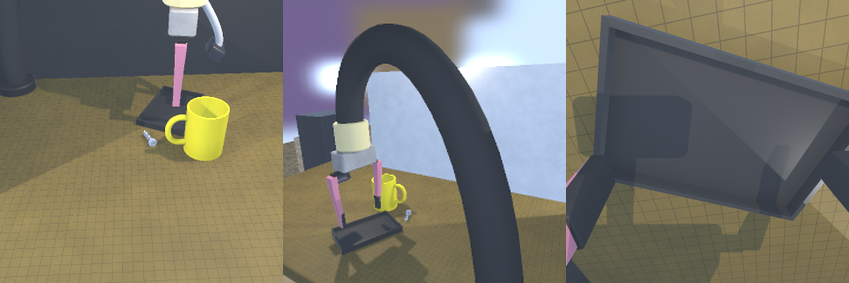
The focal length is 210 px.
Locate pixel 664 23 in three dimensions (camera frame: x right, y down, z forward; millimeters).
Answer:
(-21, -58, 102)

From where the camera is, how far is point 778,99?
0.123m

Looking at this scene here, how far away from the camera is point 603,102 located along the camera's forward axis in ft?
0.353

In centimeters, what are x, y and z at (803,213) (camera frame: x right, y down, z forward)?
(7.8, 5.9, 17.9)

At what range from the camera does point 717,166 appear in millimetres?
146

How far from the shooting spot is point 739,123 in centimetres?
13.0

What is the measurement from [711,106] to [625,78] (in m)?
0.051

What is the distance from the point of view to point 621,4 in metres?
0.097

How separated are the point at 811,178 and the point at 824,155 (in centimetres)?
1.7

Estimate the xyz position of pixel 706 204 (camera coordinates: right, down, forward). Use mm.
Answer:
(-1, 51, 169)

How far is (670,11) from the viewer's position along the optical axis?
0.328 ft

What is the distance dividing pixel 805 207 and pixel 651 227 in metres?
0.130

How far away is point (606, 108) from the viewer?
0.379ft

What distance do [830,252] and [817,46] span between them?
19.1 centimetres

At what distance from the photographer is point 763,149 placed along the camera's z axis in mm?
141

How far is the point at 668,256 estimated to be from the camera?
20.3 centimetres

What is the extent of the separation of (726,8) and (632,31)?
0.046m
